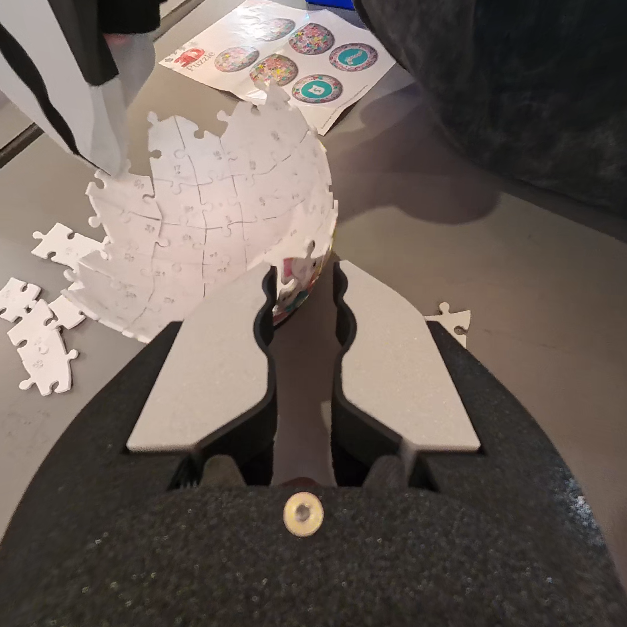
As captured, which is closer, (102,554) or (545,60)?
(102,554)

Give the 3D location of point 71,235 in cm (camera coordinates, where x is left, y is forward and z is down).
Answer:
(18.1, 23.3, -5.9)

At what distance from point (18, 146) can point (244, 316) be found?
0.344m

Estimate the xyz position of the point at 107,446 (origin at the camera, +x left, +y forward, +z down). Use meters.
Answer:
(0.040, 0.063, 0.025)

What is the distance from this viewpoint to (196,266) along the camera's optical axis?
192mm

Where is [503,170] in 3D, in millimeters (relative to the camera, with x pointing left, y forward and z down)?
(-133, 221, -101)

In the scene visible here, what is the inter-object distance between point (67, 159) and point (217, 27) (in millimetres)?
220

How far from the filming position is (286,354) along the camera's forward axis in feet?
0.624

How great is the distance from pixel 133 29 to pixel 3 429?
21.8cm

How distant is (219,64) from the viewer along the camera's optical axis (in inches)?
11.95

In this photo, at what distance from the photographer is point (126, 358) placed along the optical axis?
196mm

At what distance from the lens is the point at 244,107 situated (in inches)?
6.47

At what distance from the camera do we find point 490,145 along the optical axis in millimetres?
208

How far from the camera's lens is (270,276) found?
11.8 centimetres

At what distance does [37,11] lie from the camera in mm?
100

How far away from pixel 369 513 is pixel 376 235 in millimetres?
188

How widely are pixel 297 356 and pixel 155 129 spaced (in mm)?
149

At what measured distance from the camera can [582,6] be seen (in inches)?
5.24

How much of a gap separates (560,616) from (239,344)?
0.072 metres

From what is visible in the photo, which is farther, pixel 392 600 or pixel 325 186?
pixel 325 186
